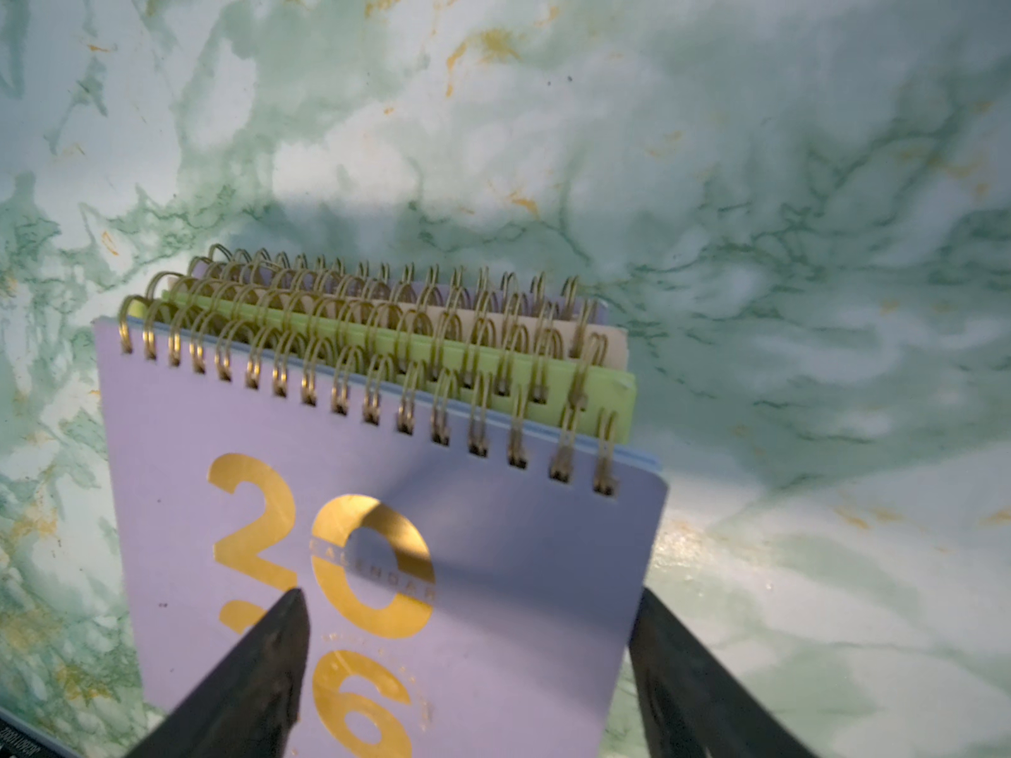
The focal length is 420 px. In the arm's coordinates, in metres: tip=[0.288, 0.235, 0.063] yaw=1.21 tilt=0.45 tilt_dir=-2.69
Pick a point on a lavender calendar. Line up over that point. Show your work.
Lavender calendar: at (514, 538)
Where the gripper would land: (459, 609)
Offset right in the image ≈ 0.013 m
Offset up in the image ≈ 0.019 m
Image right, in the arm's axes = (cos(yaw), sin(yaw)) = (cos(1.21), sin(1.21)) = (0.353, 0.936)
Image up, in the arm's axes = (-sin(yaw), cos(yaw)) = (-0.936, 0.353)
Move = offset right × image right + offset up × image up = 0.013 × (0.353, 0.936) + 0.019 × (-0.936, 0.353) = (-0.013, 0.019) m
Target = tip + move = (0.288, 0.235) + (-0.013, 0.019) = (0.275, 0.254) m
Length of the move = √((-0.013)² + 0.019²) = 0.023 m
Lined up before moving (within 0.02 m)? 0.023 ≥ 0.02, so no
